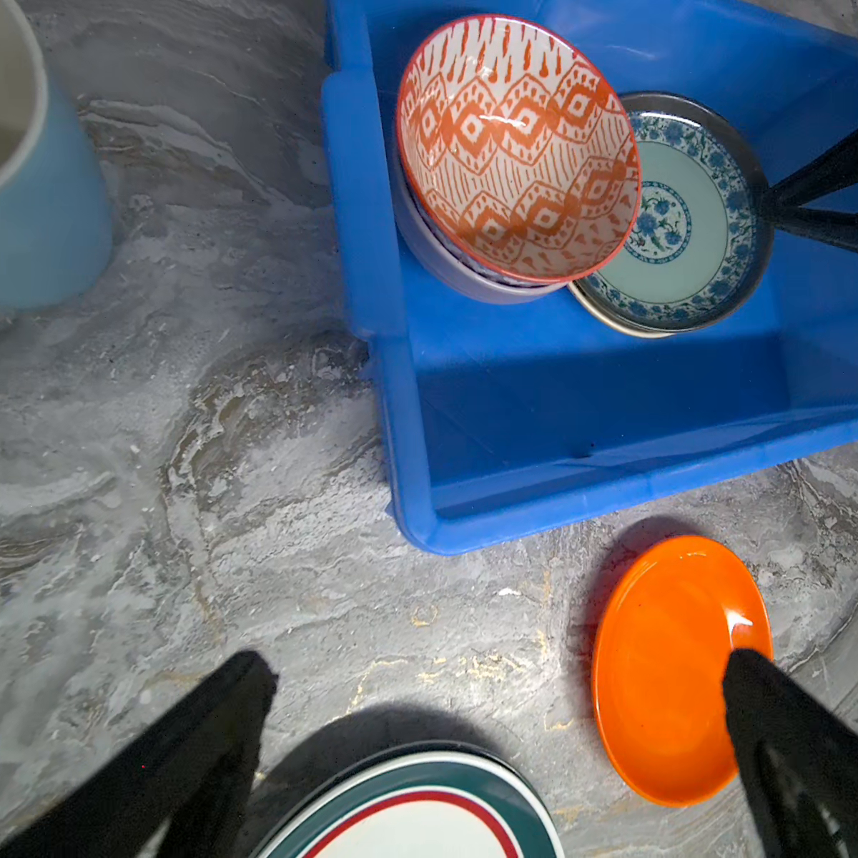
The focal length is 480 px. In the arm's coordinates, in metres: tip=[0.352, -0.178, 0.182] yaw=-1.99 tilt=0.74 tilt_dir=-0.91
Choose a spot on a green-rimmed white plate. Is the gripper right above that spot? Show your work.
Green-rimmed white plate: pixel (419, 817)
Spot straight below the gripper: (362, 562)
Error right in the image ≈ 0.031 m
Error up in the image ≈ -0.113 m
Image right, in the arm's axes = (cos(yaw), sin(yaw)) = (cos(-1.99), sin(-1.99)) = (-0.407, -0.913)
Image up, in the arm's axes = (-sin(yaw), cos(yaw)) = (0.913, -0.407)
Move = error right · image right + error up · image up = 0.031 · (-0.407, -0.913) + (-0.113) · (0.913, -0.407) = (-0.116, 0.018) m
New position = tip + move = (0.352, -0.178) + (-0.116, 0.018) = (0.236, -0.160) m
Length of the move = √((-0.116)² + 0.018²) = 0.117 m
Lined up (within 0.02 m)? 0.117 ≥ 0.02, so no
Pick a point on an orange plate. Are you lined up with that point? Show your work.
Orange plate: pixel (663, 669)
Spot straight below the gripper: (362, 562)
Error right in the image ≈ 0.197 m
Error up in the image ≈ -0.075 m
Image right, in the arm's axes = (cos(yaw), sin(yaw)) = (cos(-1.99), sin(-1.99)) = (-0.407, -0.913)
Image up, in the arm's axes = (-sin(yaw), cos(yaw)) = (0.913, -0.407)
Move = error right · image right + error up · image up = 0.197 · (-0.407, -0.913) + (-0.075) · (0.913, -0.407) = (-0.149, -0.149) m
New position = tip + move = (0.352, -0.178) + (-0.149, -0.149) = (0.203, -0.327) m
Length of the move = √((-0.149)² + (-0.149)²) = 0.211 m
Lined up (within 0.02 m)? 0.211 ≥ 0.02, so no
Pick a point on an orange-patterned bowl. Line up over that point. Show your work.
Orange-patterned bowl: pixel (515, 149)
Spot straight below the gripper: (362, 562)
Error right in the image ≈ 0.064 m
Error up in the image ≈ 0.203 m
Image right, in the arm's axes = (cos(yaw), sin(yaw)) = (cos(-1.99), sin(-1.99)) = (-0.407, -0.913)
Image up, in the arm's axes = (-sin(yaw), cos(yaw)) = (0.913, -0.407)
Move = error right · image right + error up · image up = 0.064 · (-0.407, -0.913) + 0.203 · (0.913, -0.407) = (0.159, -0.141) m
New position = tip + move = (0.352, -0.178) + (0.159, -0.141) = (0.511, -0.319) m
Length of the move = √(0.159² + (-0.141)²) = 0.213 m
Lined up already (within 0.02 m)? 0.213 ≥ 0.02, so no
